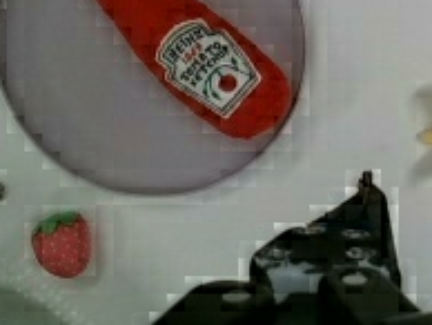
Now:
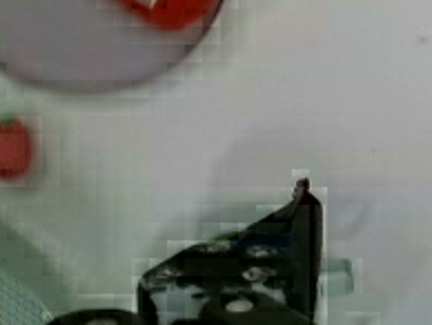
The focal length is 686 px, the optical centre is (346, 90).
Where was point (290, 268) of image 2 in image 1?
on the gripper
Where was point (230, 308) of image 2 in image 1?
on the gripper
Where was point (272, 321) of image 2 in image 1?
on the gripper
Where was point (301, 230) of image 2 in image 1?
on the gripper
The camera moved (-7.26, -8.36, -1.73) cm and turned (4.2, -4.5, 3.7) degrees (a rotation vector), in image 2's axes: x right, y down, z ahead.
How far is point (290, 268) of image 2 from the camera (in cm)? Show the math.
Match in image 1: it moves with the camera, so can't triangulate
Depth by eye ≈ 11.6 cm
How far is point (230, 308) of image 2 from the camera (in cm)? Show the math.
Match in image 1: it moves with the camera, so can't triangulate
Depth by eye ≈ 10.1 cm
